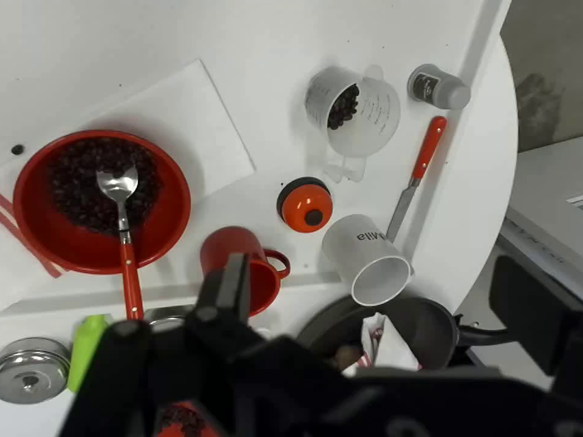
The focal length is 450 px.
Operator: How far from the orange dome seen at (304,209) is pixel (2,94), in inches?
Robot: 12.9 inches
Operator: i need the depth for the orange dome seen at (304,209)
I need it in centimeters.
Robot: 53.7 centimeters
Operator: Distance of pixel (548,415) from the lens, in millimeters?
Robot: 76 millimeters
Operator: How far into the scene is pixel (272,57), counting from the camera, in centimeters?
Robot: 47.0 centimeters
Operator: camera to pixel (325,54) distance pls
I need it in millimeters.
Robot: 489 millimeters
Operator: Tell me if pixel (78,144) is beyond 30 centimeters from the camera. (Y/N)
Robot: Y
